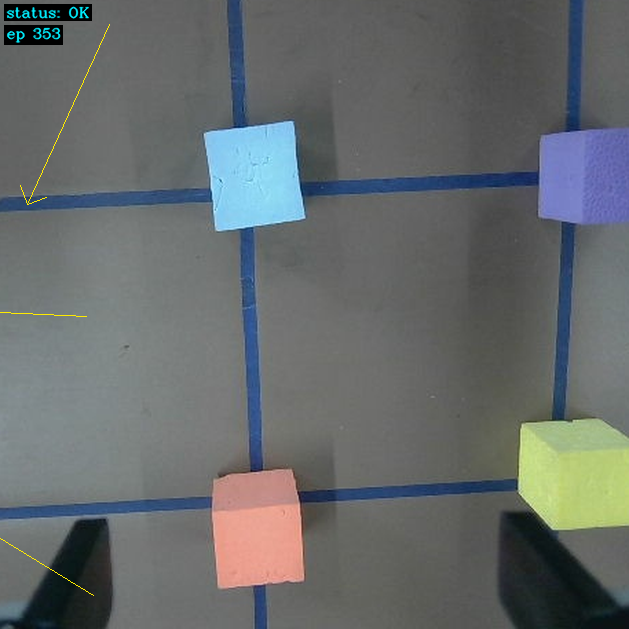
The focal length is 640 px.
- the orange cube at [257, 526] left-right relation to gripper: Left
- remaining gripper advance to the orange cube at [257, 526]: 27.4 centimeters
